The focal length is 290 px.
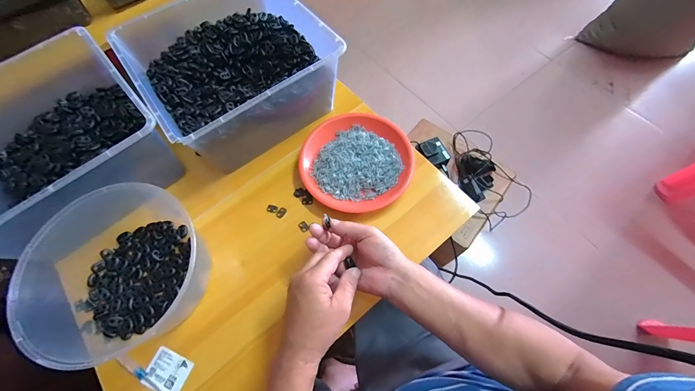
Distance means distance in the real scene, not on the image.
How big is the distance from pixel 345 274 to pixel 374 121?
0.290 metres

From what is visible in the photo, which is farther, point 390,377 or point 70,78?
point 70,78

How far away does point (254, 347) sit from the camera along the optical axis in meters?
0.417

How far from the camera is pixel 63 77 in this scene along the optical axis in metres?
0.536

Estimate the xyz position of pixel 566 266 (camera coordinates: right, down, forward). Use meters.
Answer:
(0.694, 0.225, 0.928)

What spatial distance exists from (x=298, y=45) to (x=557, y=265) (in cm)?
99.7

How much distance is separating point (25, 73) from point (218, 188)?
367mm

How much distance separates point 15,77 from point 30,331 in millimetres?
438

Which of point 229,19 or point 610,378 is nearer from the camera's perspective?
point 610,378

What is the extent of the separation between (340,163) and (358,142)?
53mm

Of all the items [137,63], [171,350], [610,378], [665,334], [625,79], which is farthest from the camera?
[625,79]

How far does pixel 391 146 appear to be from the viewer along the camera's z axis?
1.704 ft

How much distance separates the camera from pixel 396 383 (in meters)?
0.466

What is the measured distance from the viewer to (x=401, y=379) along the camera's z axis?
1.534ft

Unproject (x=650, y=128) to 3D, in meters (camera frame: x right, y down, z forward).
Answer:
(1.163, -0.258, 1.121)

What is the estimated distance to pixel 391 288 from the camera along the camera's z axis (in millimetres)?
365

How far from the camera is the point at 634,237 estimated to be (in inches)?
36.62

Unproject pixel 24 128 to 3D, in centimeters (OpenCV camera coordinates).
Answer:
(-59.3, -12.3, 53.6)

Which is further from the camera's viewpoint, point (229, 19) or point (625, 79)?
point (625, 79)

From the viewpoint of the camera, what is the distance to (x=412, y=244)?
0.469 metres

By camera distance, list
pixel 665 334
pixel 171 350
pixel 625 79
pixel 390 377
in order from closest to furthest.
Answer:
pixel 171 350 < pixel 390 377 < pixel 665 334 < pixel 625 79

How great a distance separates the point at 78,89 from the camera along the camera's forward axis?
0.556 m

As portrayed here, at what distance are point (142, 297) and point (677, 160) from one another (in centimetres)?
170.9
